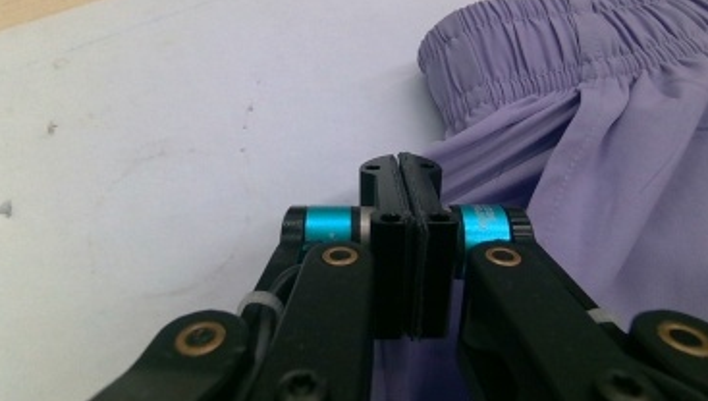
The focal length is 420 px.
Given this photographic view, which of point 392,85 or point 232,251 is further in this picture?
point 392,85

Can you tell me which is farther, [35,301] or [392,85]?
[392,85]

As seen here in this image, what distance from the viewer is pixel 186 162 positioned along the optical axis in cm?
14.0

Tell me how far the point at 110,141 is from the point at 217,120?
3.7cm

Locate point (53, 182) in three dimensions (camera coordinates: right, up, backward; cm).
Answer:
(-10.0, 0.6, -13.9)

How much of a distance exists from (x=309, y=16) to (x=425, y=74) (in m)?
0.058

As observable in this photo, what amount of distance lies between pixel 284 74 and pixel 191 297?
8.7 centimetres

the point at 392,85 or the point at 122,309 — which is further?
the point at 392,85

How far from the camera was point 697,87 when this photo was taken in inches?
5.02

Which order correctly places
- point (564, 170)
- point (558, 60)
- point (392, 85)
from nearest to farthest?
point (564, 170) < point (558, 60) < point (392, 85)

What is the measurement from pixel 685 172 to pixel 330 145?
4.20 inches

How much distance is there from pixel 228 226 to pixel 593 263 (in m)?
0.101

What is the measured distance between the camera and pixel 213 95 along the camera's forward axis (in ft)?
0.504

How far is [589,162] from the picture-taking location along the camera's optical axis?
11.4cm

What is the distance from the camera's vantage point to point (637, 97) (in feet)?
0.415

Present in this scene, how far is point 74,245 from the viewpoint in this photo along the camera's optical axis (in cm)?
12.8

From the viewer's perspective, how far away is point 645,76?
0.133 metres

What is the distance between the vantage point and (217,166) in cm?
13.9

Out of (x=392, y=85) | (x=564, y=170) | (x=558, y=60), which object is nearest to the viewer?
(x=564, y=170)

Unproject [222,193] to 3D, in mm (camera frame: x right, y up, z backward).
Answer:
(-42, 2, -134)

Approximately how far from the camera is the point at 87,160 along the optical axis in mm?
142

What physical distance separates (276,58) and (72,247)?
0.312ft

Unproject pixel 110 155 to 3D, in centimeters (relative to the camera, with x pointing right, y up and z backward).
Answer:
(-8.3, 1.6, -14.3)
